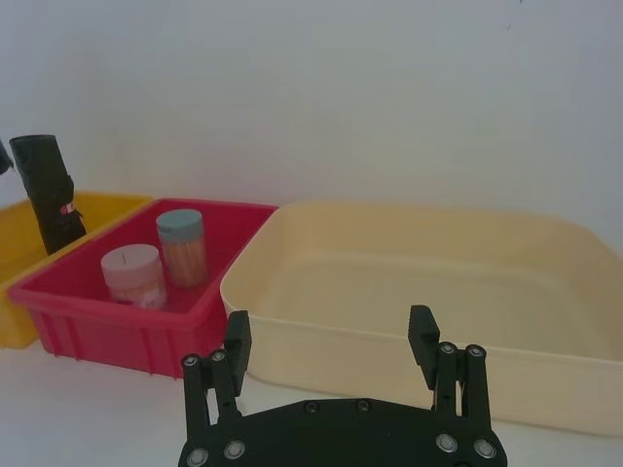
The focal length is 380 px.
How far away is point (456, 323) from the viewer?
0.403 m

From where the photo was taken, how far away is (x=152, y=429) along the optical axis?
0.296 metres

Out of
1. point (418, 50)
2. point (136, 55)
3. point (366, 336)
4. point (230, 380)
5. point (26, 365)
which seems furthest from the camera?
point (136, 55)

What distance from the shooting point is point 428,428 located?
10.6 cm

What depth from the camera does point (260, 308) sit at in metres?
0.410

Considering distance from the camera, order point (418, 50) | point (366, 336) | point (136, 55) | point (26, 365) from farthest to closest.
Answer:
point (136, 55) > point (418, 50) > point (26, 365) > point (366, 336)

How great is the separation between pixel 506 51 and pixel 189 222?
38.2cm

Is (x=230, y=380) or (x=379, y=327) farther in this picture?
(x=379, y=327)

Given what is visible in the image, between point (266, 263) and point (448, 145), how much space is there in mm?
260

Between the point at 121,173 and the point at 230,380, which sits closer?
the point at 230,380

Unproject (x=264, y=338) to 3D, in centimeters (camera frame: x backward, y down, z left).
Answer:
(-29.4, 8.1, 3.8)

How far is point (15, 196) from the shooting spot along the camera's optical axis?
2.135 feet

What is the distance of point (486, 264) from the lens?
0.477 metres

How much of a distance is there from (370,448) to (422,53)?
424 millimetres

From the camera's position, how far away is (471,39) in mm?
400

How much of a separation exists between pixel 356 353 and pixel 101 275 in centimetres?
29.2

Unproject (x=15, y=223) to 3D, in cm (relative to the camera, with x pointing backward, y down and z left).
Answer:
(-49.1, -1.3, 38.7)

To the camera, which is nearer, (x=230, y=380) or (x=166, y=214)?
(x=230, y=380)

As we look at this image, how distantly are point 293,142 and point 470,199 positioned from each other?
24.3 centimetres

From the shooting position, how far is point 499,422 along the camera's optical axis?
303mm

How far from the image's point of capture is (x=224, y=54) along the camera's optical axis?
48.9 centimetres

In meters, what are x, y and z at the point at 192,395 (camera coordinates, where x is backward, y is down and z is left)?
(-0.128, 0.055, 0.041)

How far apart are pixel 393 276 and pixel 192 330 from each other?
25.9 cm
